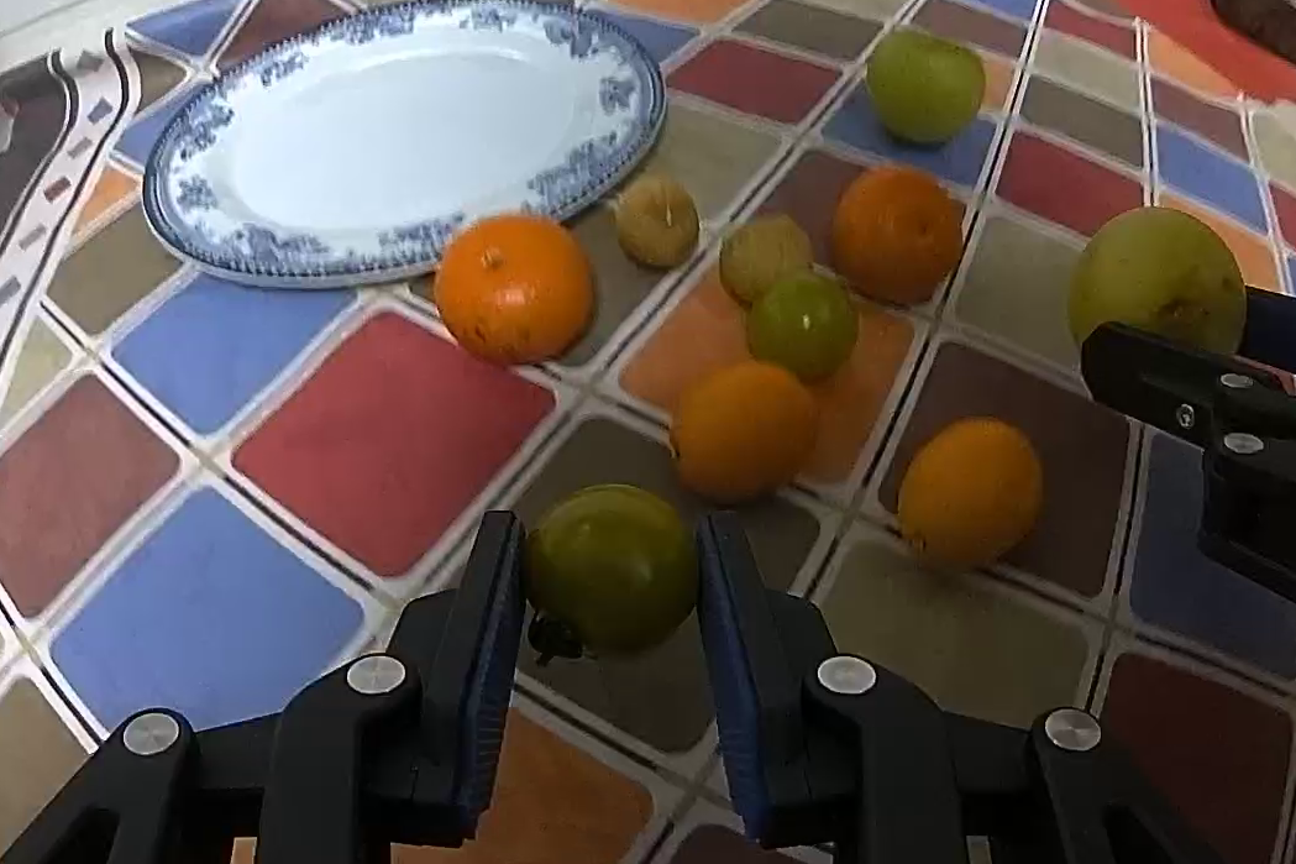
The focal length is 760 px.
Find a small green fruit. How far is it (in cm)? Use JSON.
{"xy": [803, 323], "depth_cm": 19.1}
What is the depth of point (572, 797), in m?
0.131
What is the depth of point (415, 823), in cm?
6.3
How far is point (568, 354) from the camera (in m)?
0.212
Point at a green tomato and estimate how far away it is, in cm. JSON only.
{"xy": [613, 567], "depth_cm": 10.4}
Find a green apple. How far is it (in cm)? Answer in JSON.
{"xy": [924, 84], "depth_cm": 26.1}
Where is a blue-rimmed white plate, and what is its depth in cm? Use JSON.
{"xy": [320, 260], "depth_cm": 22.6}
